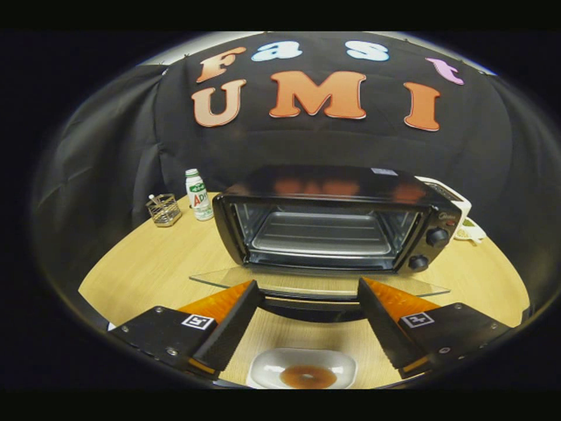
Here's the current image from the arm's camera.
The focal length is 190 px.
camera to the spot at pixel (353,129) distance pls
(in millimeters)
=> 746 millimeters
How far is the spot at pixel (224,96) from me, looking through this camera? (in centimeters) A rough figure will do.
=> 82 centimeters
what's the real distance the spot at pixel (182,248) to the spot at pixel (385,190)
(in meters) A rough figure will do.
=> 0.50 meters
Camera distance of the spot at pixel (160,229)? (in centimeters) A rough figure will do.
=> 57 centimeters
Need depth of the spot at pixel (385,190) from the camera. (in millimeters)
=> 271 millimeters
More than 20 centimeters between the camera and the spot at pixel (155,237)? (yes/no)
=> Yes
